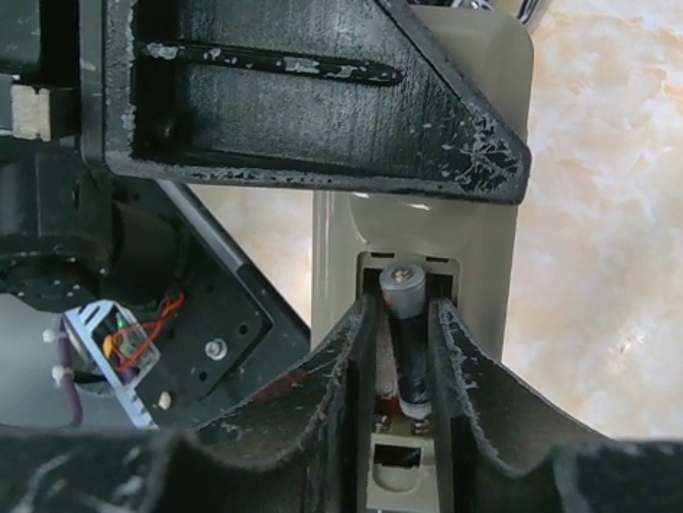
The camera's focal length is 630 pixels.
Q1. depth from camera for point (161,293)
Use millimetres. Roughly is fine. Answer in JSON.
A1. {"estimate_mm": 433}

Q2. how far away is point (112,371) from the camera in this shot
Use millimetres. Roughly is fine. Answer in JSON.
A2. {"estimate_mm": 460}

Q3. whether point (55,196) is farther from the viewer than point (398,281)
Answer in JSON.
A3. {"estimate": true}

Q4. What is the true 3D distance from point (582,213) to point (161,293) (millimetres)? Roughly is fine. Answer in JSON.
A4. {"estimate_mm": 274}

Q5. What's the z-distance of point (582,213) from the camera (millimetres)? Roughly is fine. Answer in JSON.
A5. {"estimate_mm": 336}

